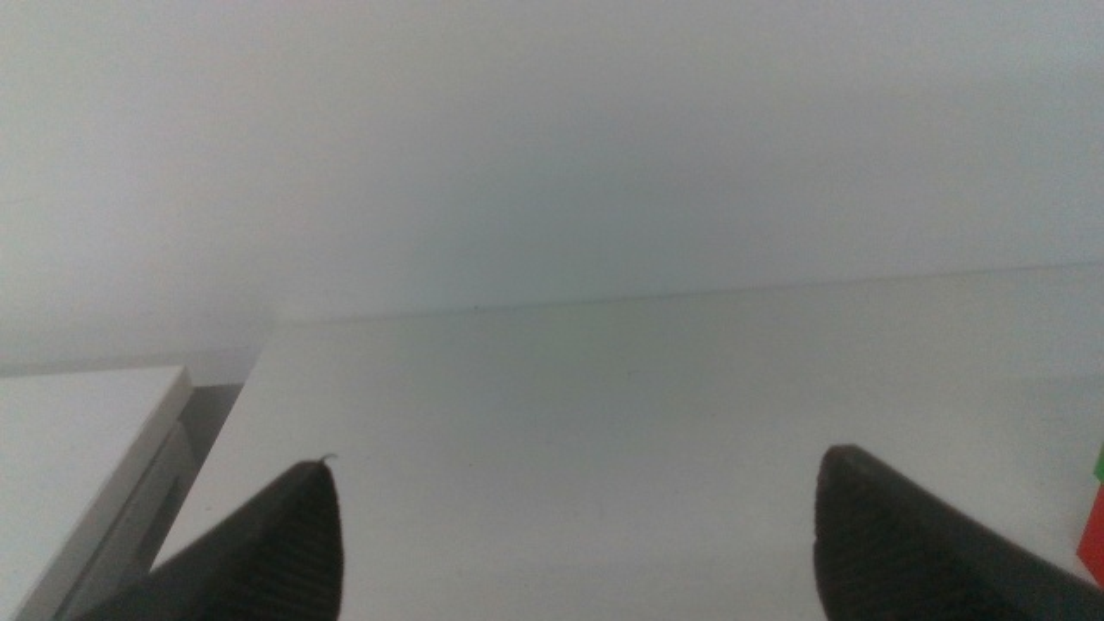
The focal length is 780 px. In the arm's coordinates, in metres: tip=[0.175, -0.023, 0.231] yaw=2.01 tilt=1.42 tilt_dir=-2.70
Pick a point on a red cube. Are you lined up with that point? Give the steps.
Red cube: pixel (1096, 516)
Where the gripper would land if it went straight down: below the image
Error right in the image ≈ 0.254 m
Error up in the image ≈ 0.187 m
Image right, in the arm's axes = (cos(yaw), sin(yaw)) = (cos(2.01), sin(2.01)) = (-0.425, 0.905)
Image up, in the arm's axes = (-sin(yaw), cos(yaw)) = (-0.905, -0.425)
Move = error right · image right + error up · image up = 0.254 · (-0.425, 0.905) + 0.187 · (-0.905, -0.425) = (-0.277, 0.150) m
New position = tip + move = (0.175, -0.023) + (-0.277, 0.150) = (-0.102, 0.127) m
Distance to move = √((-0.277)² + 0.150²) = 0.315 m
Lined up (within 0.02 m)? 0.315 ≥ 0.02, so no
